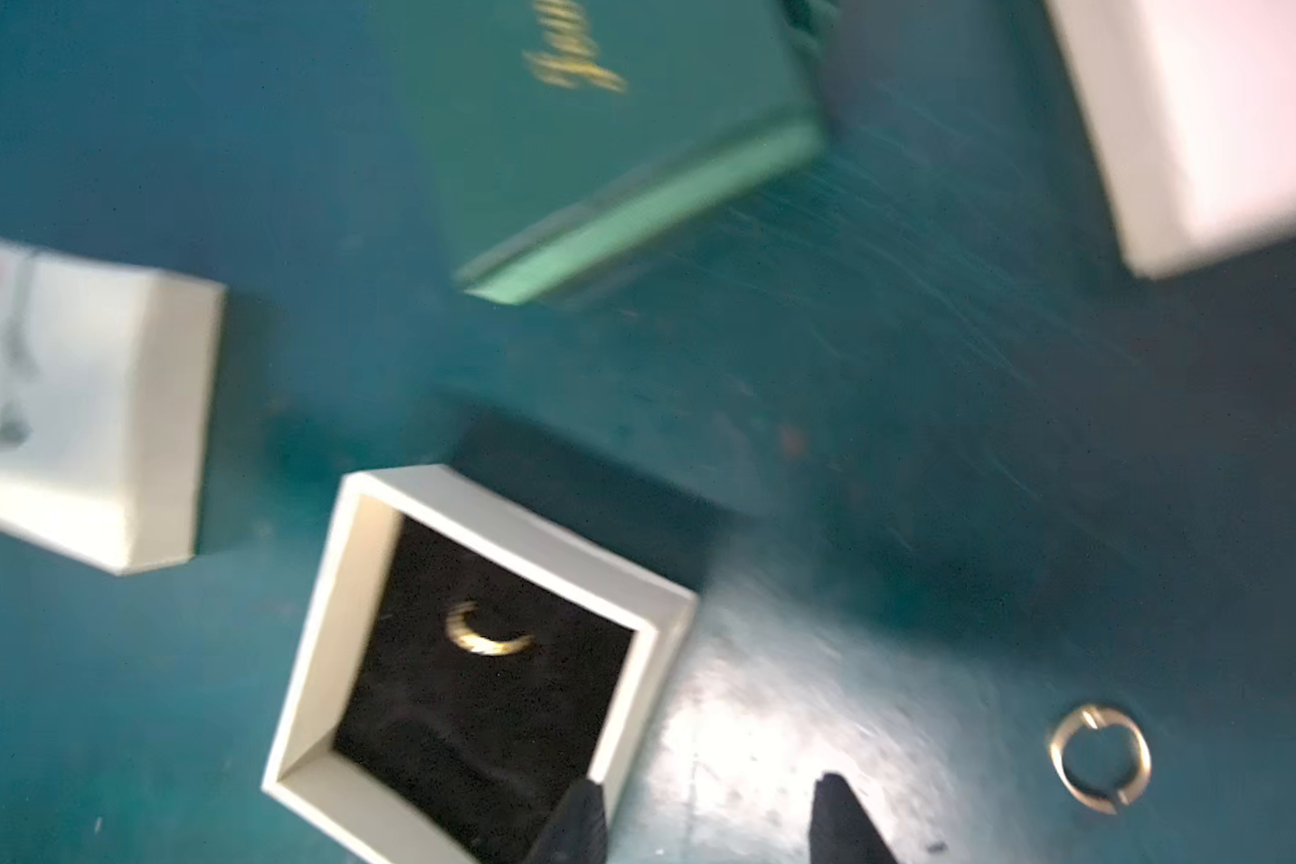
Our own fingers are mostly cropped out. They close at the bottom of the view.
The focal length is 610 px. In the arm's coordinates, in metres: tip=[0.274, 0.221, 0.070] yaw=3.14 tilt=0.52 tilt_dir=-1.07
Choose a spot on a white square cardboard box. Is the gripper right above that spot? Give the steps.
White square cardboard box: at (1289, 90)
Going straight down, the gripper lands at: (781, 694)
Error right in the picture ≈ 0.085 m
Error up in the picture ≈ 0.109 m
Picture right, in the arm's axes = (cos(yaw), sin(yaw)) = (cos(3.14), sin(3.14)) = (-1.000, 0.002)
Picture up, in the arm's axes = (-sin(yaw), cos(yaw)) = (-0.002, -1.000)
Move = error right * picture right + error up * picture up = 0.085 * (-1.000, 0.002) + 0.109 * (-0.002, -1.000) = (-0.085, -0.109) m
Target = tip + move = (0.274, 0.221) + (-0.085, -0.109) = (0.189, 0.112) m
Distance to move = sqrt((-0.085)^2 + (-0.109)^2) = 0.138 m
Lined up (within 0.02 m)? 0.138 >= 0.02, so no
